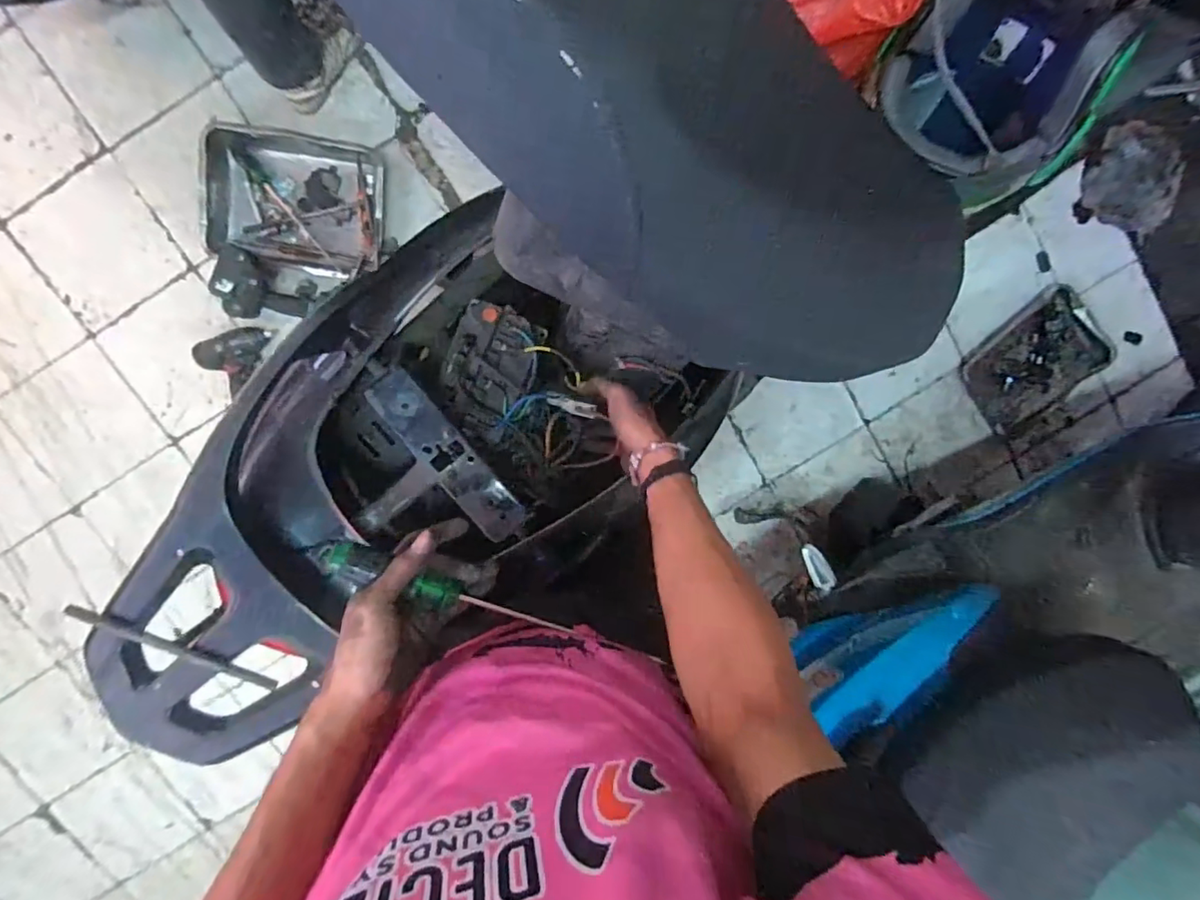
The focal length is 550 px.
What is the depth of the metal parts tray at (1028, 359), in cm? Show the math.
Endpoints: (973, 403), (1090, 317)
Physical span ≈ 37.6 cm
Span in the image = sqrt((1090 - 973)^2 + (403 - 317)^2) = 145 px
Depth = focal length * physical span / span in the image = 550 * 37.6 / 145 = 142.6 cm
